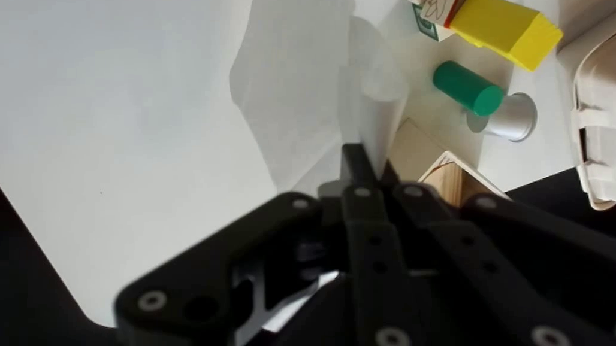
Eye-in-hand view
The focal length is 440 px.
Side to side, the width of the green cylinder @ column 462, row 85 is about 2.9 cm.
The longest measurement of the green cylinder @ column 462, row 85 is around 6.5 cm.
Of the yellow block @ column 499, row 28 and the silvery cup @ column 515, row 118, the lower depth value goes to the yellow block.
The distance between the lens and the green cylinder @ column 462, row 85 is 38.0 cm.
